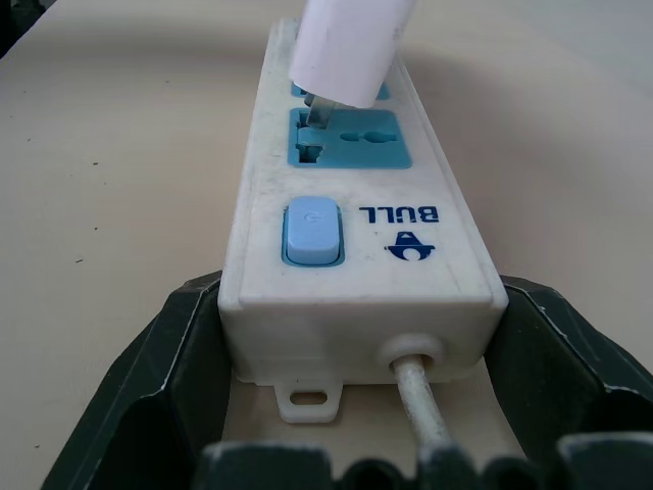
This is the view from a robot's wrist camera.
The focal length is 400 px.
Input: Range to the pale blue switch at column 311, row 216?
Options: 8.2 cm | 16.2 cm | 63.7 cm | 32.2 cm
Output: 8.2 cm
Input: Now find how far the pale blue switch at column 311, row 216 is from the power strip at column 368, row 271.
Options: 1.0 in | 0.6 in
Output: 0.6 in
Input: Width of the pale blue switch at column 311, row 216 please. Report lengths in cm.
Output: 1.0 cm
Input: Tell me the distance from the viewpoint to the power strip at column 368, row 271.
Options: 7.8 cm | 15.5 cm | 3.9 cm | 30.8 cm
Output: 7.8 cm
